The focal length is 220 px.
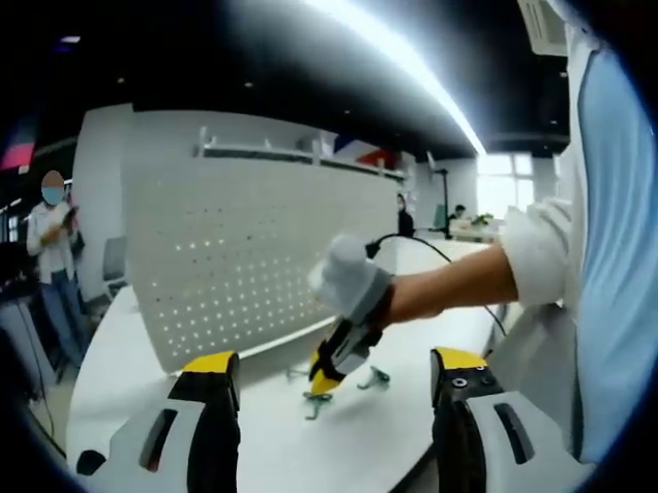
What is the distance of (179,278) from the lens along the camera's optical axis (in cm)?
29.3

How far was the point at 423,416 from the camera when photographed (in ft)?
0.70

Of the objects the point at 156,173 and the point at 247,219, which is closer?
the point at 156,173

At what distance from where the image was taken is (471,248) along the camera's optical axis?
1398mm

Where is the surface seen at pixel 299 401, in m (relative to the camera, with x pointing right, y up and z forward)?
(-0.045, -0.231, 0.267)

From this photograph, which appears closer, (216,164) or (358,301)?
(358,301)

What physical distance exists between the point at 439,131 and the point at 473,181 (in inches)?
63.58

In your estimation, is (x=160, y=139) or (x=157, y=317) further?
(x=160, y=139)

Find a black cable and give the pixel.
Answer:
(409,237)

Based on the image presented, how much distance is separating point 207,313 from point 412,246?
60.95 inches

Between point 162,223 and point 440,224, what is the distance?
233.1 centimetres

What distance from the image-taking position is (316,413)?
0.24 meters

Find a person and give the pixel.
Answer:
[51, 246]

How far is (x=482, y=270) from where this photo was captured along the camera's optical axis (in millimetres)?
195

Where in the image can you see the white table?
(276,442)

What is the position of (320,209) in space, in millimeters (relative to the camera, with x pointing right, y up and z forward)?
(-19, 82, 480)

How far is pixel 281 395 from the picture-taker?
28.0 cm

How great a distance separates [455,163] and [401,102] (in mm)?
2771

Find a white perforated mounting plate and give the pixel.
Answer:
(256, 256)

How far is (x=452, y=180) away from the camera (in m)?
4.58

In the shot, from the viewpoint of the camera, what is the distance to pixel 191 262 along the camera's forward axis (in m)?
0.31
